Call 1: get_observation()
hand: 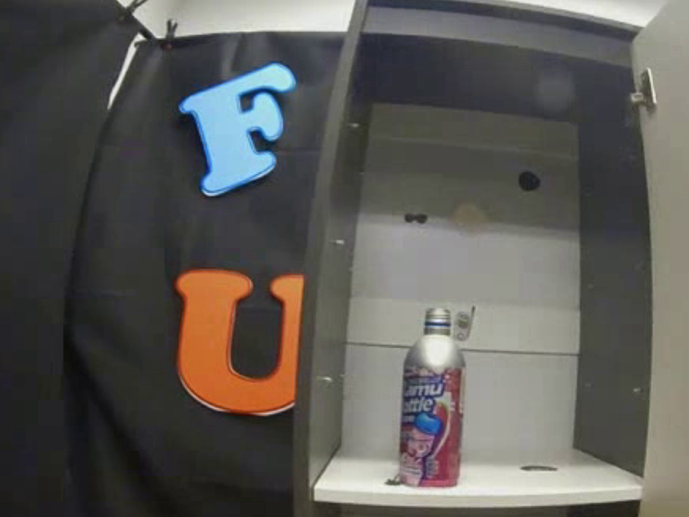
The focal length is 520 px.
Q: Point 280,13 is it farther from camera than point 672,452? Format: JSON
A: {"answer": true}
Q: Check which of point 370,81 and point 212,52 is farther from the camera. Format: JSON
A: {"answer": "point 212,52"}
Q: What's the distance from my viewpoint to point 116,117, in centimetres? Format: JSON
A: {"answer_cm": 105.8}
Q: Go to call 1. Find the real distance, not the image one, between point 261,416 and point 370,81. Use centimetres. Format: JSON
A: {"answer_cm": 62.6}
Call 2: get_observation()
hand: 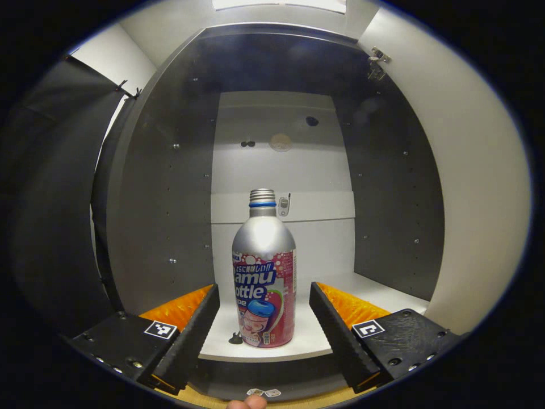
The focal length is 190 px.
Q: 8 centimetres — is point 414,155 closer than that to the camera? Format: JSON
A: {"answer": false}
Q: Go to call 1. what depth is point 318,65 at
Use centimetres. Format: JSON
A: {"answer_cm": 111.1}
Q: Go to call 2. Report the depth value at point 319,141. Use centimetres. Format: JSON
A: {"answer_cm": 41.2}
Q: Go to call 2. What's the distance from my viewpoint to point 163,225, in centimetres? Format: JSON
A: {"answer_cm": 17.6}
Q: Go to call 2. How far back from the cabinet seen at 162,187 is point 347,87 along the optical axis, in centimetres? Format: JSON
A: {"answer_cm": 15.6}
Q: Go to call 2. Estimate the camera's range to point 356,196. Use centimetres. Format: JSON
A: {"answer_cm": 37.8}
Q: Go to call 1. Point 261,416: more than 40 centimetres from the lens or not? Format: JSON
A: {"answer": true}
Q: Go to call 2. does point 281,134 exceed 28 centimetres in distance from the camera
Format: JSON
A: {"answer": true}
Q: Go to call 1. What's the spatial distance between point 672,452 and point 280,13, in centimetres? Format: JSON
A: {"answer_cm": 199.2}
